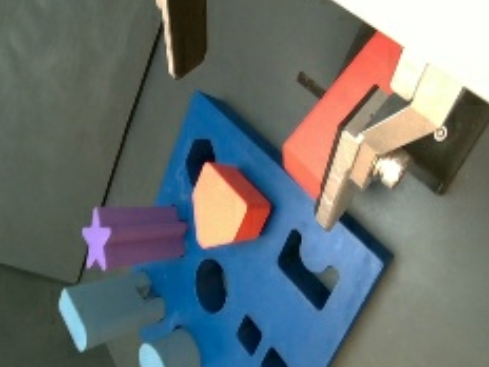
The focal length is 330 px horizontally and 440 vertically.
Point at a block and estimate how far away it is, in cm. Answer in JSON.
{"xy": [228, 209], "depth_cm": 27.3}
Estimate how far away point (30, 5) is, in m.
0.425
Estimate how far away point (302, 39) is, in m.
0.344
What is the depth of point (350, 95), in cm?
23.2
